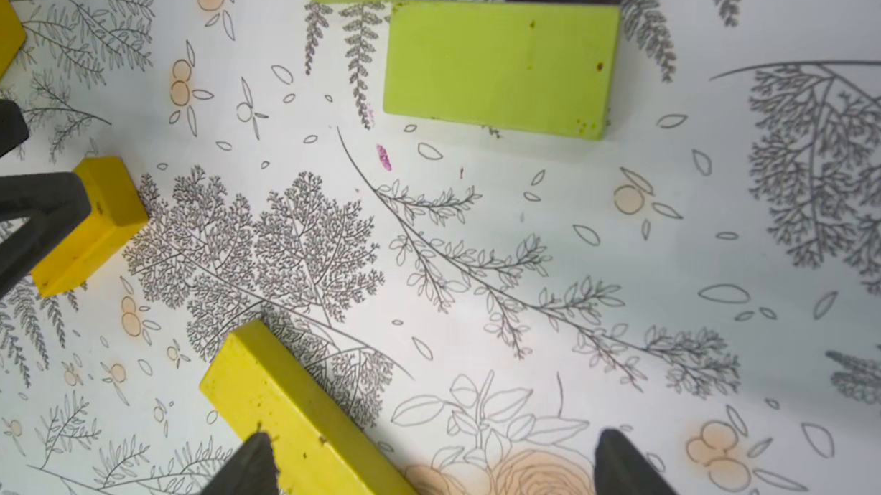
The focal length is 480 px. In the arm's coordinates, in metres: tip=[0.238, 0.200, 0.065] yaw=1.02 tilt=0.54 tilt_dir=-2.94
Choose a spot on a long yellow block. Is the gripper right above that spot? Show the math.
Long yellow block: pixel (322, 449)
Going straight down, the gripper lands at: (499, 349)
Gap right in the picture: about -0.054 m
Gap up in the picture: about -0.036 m
Picture right, in the arm's axes = (cos(yaw), sin(yaw)) = (cos(1.02), sin(1.02)) = (0.523, 0.852)
Picture up, in the arm's axes = (-sin(yaw), cos(yaw)) = (-0.852, 0.523)
Move = gap right * picture right + gap up * picture up = -0.054 * (0.523, 0.852) + (-0.036) * (-0.852, 0.523) = (0.002, -0.065) m
New position = tip + move = (0.238, 0.200) + (0.002, -0.065) = (0.240, 0.135) m
Distance to move = sqrt(0.002^2 + (-0.065)^2) = 0.065 m
Lined up (within 0.02 m)? 0.065 >= 0.02, so no
